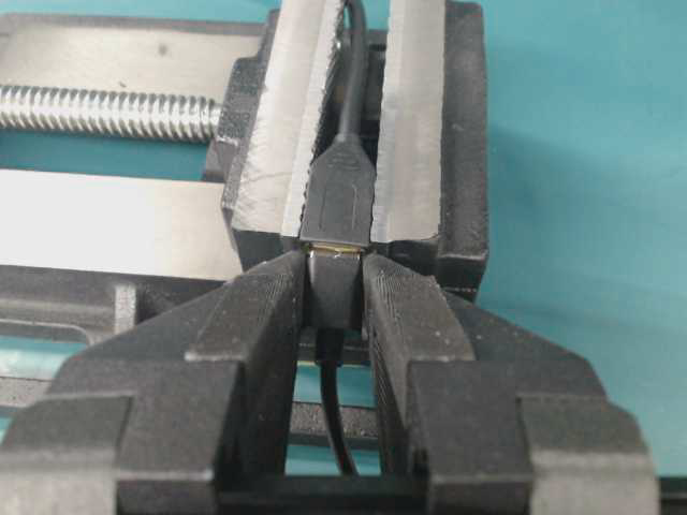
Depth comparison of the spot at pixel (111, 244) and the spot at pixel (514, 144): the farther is the spot at pixel (514, 144).
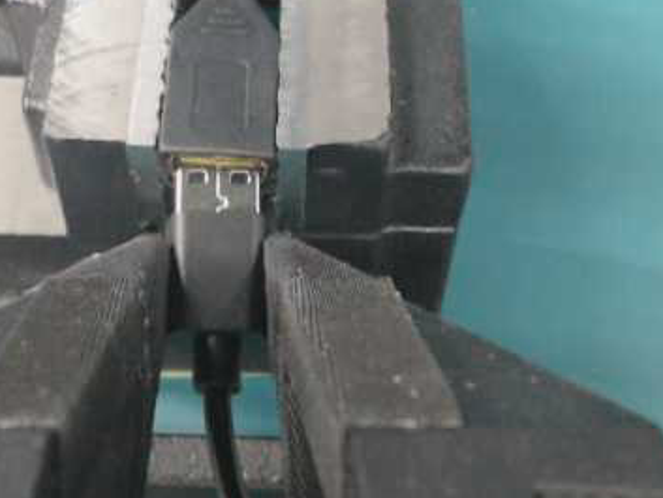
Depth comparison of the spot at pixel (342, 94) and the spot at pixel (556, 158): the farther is the spot at pixel (556, 158).
